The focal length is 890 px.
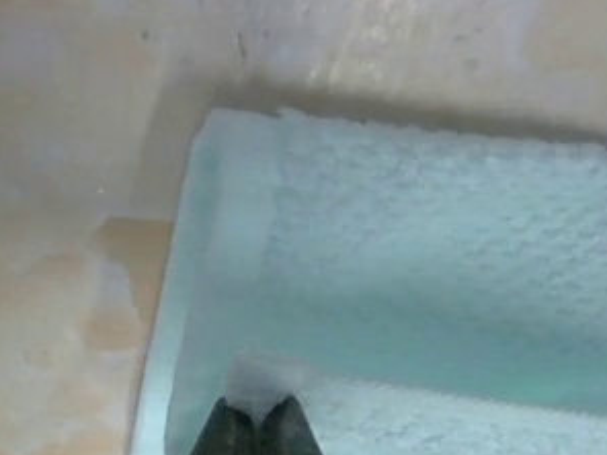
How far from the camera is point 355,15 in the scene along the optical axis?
6.30 inches

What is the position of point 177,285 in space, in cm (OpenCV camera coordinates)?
(-2.5, 1.2, 17.4)

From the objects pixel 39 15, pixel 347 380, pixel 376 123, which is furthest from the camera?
pixel 347 380

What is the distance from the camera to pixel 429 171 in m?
0.176

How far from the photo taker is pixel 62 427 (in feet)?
0.599

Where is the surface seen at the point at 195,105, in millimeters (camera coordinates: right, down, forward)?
(-19, -21, 159)

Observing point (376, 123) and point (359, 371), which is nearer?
point (376, 123)

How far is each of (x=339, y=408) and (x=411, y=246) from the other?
0.131ft

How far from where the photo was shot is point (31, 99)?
150 mm

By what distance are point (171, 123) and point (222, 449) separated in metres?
0.066

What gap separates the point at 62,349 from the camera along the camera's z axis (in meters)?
0.174

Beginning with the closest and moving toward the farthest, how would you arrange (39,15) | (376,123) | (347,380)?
(39,15) → (376,123) → (347,380)

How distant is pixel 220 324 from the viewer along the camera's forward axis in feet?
0.589

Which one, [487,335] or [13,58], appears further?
[487,335]

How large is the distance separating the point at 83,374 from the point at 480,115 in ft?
0.310

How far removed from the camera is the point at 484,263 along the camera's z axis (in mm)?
190

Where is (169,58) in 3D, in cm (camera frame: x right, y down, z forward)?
(-2.3, -2.9, 15.3)

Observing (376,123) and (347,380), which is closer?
(376,123)

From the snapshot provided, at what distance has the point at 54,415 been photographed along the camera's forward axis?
180mm

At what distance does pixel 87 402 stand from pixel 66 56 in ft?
0.240

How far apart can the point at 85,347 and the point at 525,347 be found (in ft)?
0.327

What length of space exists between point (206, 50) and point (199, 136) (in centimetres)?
1.6

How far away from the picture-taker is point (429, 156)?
0.573 ft
